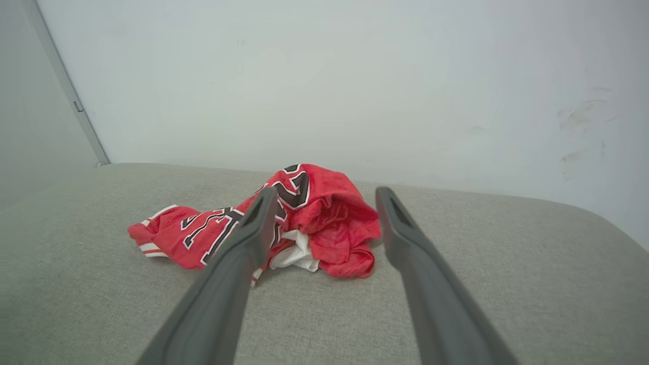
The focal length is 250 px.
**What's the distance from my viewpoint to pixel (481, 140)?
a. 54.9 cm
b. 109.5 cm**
a

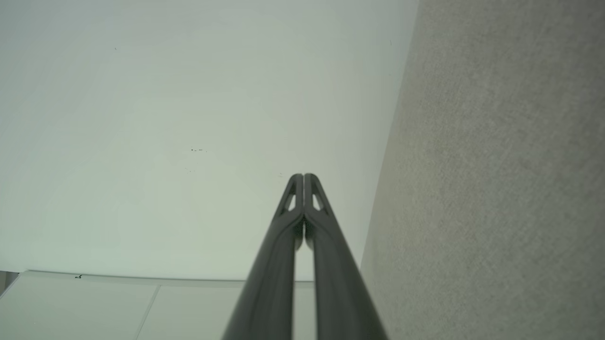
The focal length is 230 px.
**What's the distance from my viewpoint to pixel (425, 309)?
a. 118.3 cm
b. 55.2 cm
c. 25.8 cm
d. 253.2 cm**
c

